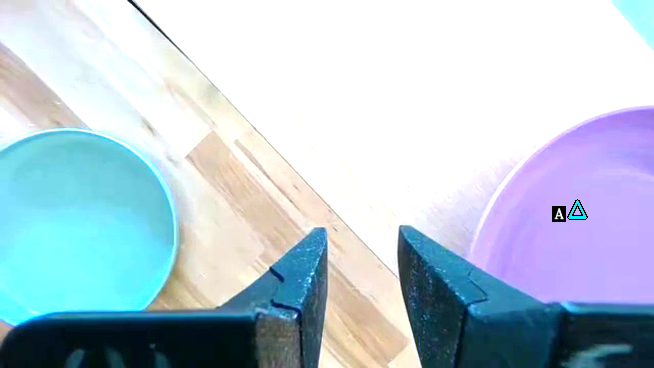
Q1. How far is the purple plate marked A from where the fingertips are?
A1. Approximately 150mm

